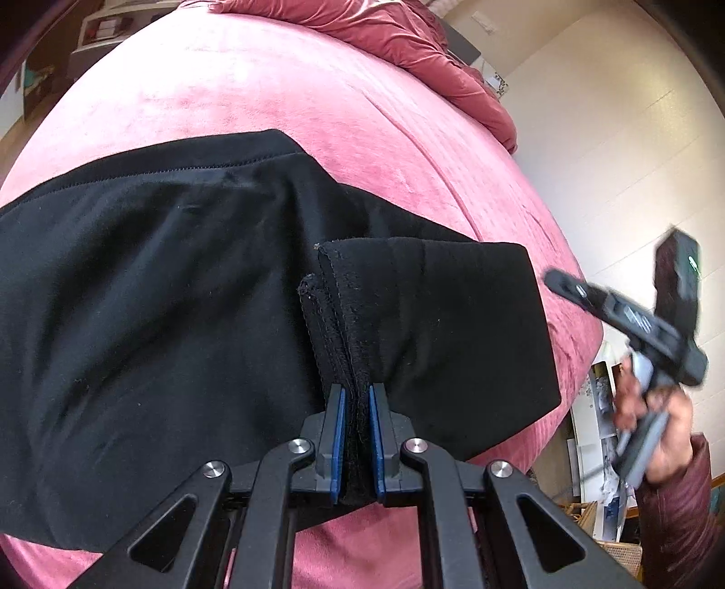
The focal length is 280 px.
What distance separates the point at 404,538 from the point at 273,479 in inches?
5.44

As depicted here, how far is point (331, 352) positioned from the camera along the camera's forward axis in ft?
0.415

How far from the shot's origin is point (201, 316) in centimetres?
11.9

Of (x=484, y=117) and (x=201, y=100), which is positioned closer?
(x=201, y=100)

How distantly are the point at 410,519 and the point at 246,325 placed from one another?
0.158 metres

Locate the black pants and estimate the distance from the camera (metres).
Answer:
(159, 317), 0.106 metres

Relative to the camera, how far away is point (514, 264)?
210mm

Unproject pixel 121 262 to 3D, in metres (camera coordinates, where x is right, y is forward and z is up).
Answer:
(-0.118, 0.099, 0.027)

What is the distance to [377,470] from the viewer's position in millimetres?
72

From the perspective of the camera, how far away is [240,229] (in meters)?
0.137

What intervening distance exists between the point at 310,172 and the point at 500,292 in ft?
0.545

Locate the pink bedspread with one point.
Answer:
(272, 82)

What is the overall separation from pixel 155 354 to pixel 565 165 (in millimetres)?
2221

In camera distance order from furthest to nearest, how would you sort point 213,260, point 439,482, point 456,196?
1. point 456,196
2. point 213,260
3. point 439,482

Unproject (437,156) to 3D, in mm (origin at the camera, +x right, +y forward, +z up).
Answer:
(131, 395, 265)

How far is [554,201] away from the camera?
1437 millimetres

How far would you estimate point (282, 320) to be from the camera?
13.8 cm

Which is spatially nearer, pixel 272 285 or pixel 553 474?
pixel 272 285

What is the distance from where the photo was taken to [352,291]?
13.7cm
